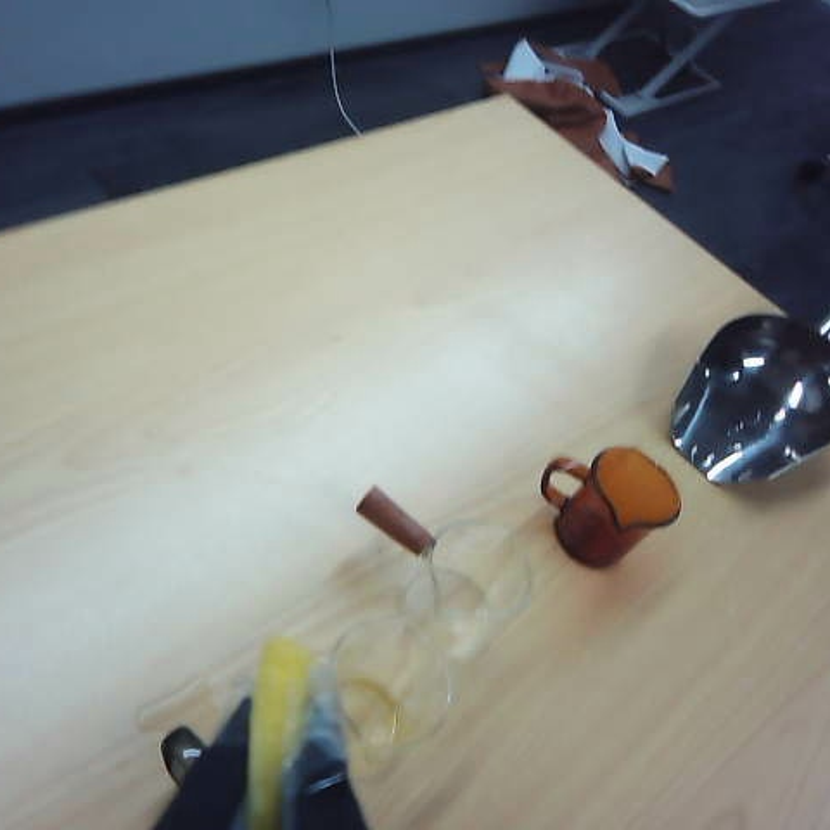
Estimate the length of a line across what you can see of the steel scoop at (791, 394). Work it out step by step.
Actual span ≈ 12.9 cm
Edge pixels: (764, 313), (812, 456)
Span in pixels = √((812 − 764)² + (456 − 313)²) = 151 px
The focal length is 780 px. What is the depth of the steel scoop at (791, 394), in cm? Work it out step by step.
Depth = focal length × actual span / span in pixels = 780 × 12.9 / 151 = 66.6 cm
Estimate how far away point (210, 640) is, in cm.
41.9
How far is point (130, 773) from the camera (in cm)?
37.1
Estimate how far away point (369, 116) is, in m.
2.304
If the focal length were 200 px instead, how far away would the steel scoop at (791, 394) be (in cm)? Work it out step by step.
Depth = focal length × actual span / span in pixels = 200 × 12.9 / 151 = 17.1 cm
